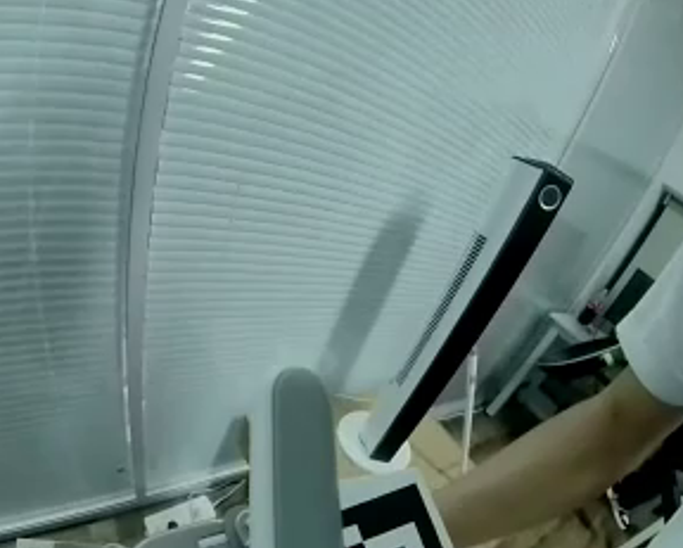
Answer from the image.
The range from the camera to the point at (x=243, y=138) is 639 millimeters.
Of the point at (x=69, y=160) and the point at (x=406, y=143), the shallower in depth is the point at (x=69, y=160).
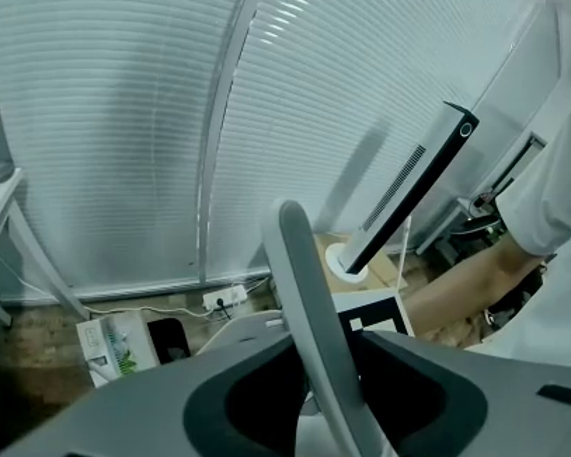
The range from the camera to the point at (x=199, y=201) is 778 millimeters.
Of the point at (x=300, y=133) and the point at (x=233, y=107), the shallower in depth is the point at (x=233, y=107).
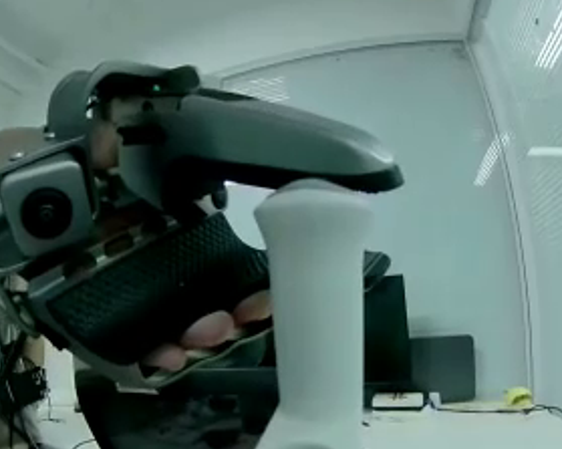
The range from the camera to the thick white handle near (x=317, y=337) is 75 millimeters.
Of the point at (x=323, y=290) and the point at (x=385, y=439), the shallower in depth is the point at (x=323, y=290).
